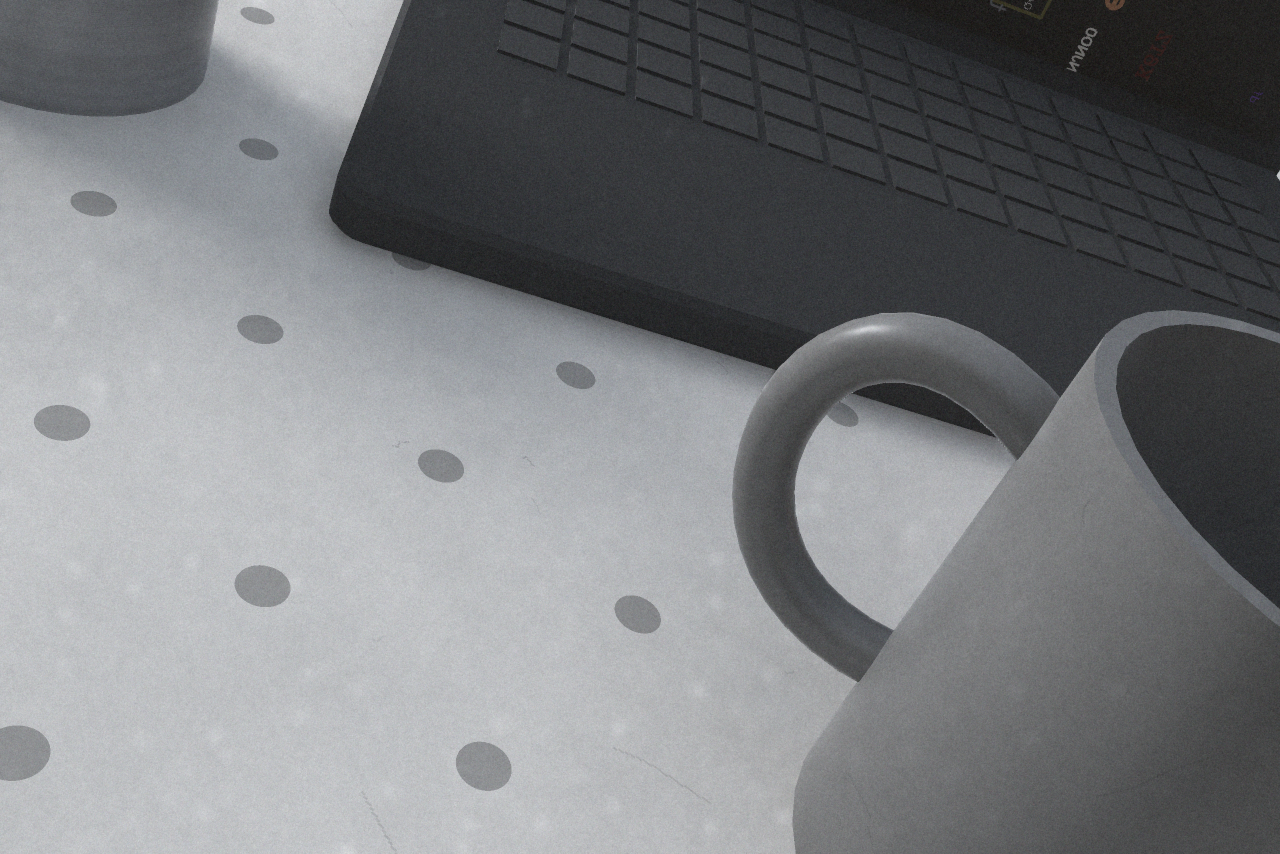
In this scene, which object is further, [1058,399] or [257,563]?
[257,563]

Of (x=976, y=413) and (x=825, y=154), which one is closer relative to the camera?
(x=976, y=413)

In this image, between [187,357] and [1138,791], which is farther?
[187,357]

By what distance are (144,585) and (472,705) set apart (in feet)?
0.172

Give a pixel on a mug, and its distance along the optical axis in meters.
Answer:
[1049, 600], 0.163 meters

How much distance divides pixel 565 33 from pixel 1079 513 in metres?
0.256

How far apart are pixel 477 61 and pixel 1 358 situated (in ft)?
0.511

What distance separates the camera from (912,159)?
392 mm

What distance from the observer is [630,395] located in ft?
0.926

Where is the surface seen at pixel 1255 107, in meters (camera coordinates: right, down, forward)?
(0.222, -0.115, 0.491)

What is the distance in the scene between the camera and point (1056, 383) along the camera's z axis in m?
0.325

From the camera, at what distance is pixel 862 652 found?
0.696ft

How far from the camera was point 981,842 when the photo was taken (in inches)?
6.84

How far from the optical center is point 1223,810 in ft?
0.496

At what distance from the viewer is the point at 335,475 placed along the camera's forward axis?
0.235 meters

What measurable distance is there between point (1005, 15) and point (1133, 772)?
37.0 cm

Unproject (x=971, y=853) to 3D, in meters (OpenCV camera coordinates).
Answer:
(0.043, 0.055, 0.175)

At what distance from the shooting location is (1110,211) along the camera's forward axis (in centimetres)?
41.6
